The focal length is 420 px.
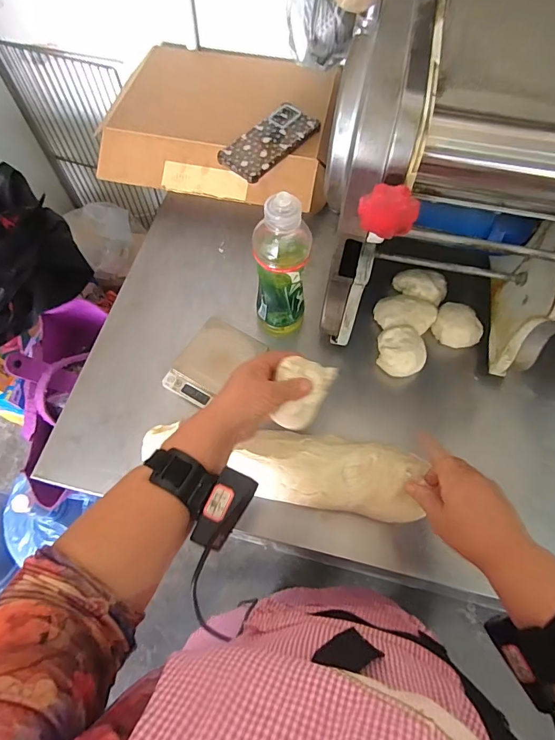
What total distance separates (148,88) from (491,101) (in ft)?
1.943

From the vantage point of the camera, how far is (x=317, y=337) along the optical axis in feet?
2.125

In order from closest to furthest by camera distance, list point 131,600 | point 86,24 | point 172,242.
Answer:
1. point 131,600
2. point 172,242
3. point 86,24

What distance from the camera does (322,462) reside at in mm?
495

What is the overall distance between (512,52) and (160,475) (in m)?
0.496

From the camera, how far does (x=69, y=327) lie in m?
0.818

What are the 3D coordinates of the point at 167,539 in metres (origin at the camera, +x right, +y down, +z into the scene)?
(-0.094, 0.145, 0.364)

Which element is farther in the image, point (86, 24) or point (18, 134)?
point (18, 134)

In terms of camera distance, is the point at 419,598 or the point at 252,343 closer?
the point at 252,343

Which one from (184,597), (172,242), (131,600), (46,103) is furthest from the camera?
(184,597)

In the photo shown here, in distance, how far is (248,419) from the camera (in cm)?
41.8

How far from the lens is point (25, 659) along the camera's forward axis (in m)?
0.247

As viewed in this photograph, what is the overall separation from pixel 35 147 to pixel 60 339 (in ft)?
2.001

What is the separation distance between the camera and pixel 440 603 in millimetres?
1138

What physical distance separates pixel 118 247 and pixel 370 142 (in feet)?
2.829

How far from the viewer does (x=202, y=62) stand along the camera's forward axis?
2.524ft

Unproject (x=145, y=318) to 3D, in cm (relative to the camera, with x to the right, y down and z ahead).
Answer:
(-20.1, -7.8, 64.0)

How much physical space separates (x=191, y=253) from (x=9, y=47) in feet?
2.289

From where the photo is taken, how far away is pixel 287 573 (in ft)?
4.045

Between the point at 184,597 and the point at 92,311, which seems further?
the point at 184,597

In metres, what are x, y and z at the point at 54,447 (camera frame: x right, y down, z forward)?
(-0.296, 0.102, 0.561)

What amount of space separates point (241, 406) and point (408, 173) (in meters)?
0.251

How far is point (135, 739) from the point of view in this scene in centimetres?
20.3
